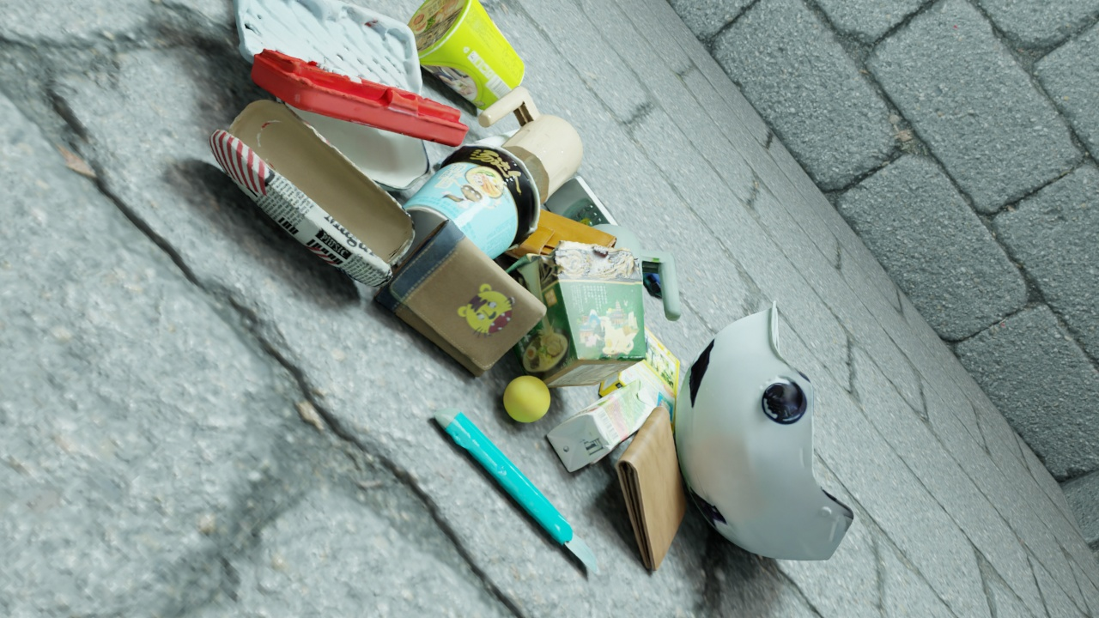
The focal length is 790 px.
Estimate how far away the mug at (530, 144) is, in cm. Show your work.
Edge pixels: (503, 96), (570, 179)
Real span across the view ≈ 12.0 cm
Span in pixels = √((570 − 503)² + (179 − 96)²) = 107 px
Distance from the camera = focal length × real span ÷ span in pixels = 790 × 12.0 ÷ 107 = 88.6 cm
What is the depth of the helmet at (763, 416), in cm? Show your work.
Edge pixels: (745, 316), (823, 560)
Real span across the view ≈ 26.3 cm
Span in pixels = √((823 − 745)² + (560 − 316)²) = 256 px
Distance from the camera = focal length × real span ÷ span in pixels = 790 × 26.3 ÷ 256 = 81.2 cm
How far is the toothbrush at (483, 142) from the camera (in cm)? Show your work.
Edge pixels: (435, 167), (518, 129)
Real span across the view ≈ 10.6 cm
Span in pixels = √((518 − 435)² + (167 − 129)²) = 91 px
Distance from the camera = focal length × real span ÷ span in pixels = 790 × 10.6 ÷ 91 = 92.0 cm
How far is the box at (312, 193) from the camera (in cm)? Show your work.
Edge pixels: (215, 130), (389, 280)
Real span across the view ≈ 17.3 cm
Span in pixels = √((389 − 215)² + (280 − 130)²) = 230 px
Distance from the camera = focal length × real span ÷ span in pixels = 790 × 17.3 ÷ 230 = 59.4 cm
